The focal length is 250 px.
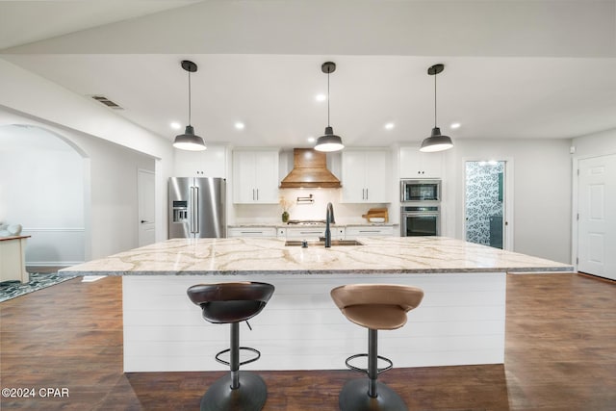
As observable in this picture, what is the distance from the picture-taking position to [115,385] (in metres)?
1.74

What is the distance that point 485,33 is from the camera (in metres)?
1.97

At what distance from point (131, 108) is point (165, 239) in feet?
6.95

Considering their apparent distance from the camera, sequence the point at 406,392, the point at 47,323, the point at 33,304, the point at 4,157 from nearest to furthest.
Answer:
the point at 406,392
the point at 47,323
the point at 33,304
the point at 4,157

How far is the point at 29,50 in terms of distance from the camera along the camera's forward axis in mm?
1926

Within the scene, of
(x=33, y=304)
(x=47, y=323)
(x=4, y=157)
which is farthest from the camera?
(x=4, y=157)

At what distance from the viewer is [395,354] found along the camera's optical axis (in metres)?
1.91

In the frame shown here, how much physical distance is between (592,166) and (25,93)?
24.5ft

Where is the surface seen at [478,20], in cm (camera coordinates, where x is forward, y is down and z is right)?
(198, -146, 135)

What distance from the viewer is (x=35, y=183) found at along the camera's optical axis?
4969mm

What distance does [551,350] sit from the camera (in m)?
2.11

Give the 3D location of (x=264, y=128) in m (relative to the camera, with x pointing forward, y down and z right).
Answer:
(3.68, -1.14, -0.65)

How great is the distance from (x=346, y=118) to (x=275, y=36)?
1557 mm

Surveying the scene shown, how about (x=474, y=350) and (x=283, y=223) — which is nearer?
(x=474, y=350)

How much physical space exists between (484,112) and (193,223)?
4486 mm

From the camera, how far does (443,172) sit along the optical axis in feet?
14.4

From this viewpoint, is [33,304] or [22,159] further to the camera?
[22,159]

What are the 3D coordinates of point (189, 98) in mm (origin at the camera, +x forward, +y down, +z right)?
(2664, -1140, -1268)

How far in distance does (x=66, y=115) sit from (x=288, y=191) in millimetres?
3305

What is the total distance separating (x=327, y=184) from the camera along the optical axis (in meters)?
4.62

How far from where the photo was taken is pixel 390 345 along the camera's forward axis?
6.27 feet

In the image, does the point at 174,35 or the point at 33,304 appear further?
the point at 33,304

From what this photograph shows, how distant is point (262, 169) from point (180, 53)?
2833 millimetres
